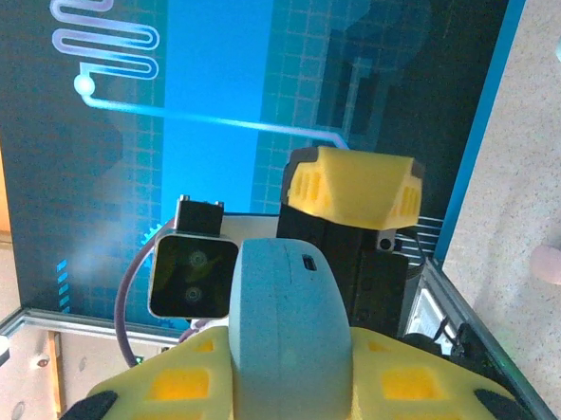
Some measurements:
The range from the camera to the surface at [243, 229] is 0.205 meters.
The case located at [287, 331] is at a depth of 0.076 meters.
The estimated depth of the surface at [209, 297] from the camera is 0.186 meters.
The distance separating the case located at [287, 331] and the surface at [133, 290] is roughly 0.895 meters.
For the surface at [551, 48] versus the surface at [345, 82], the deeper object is the surface at [345, 82].
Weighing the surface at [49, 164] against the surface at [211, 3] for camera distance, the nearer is the surface at [211, 3].
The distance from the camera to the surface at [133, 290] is 0.883 meters.
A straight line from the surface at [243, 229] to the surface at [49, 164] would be 0.753 meters long.
